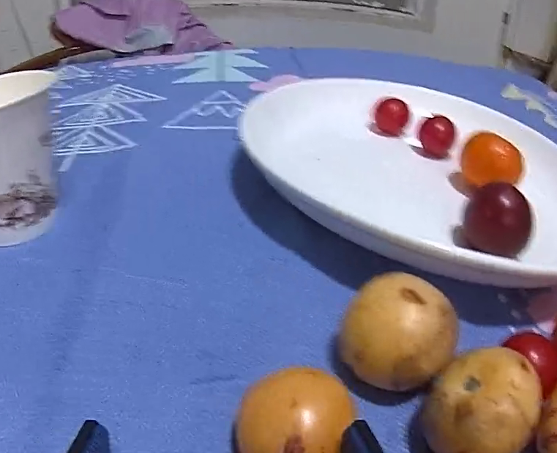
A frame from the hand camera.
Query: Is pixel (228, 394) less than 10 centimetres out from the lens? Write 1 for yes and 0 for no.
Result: 0
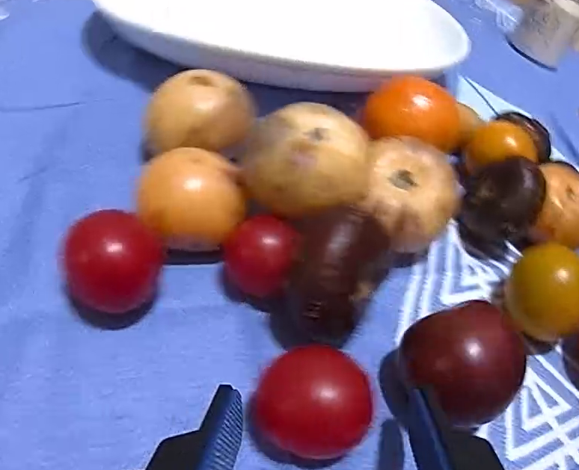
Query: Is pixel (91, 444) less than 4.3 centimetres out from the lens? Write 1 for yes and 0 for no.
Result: 0
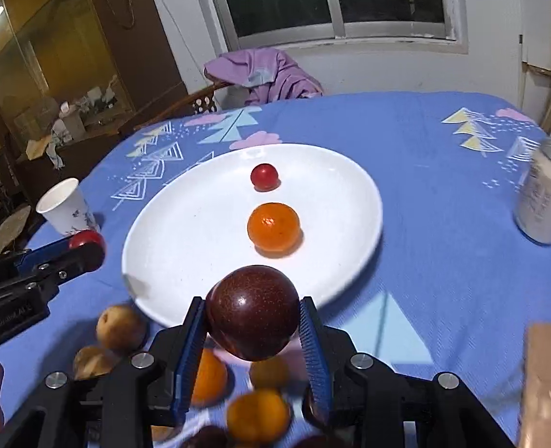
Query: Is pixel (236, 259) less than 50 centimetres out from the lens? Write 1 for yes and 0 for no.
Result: 1
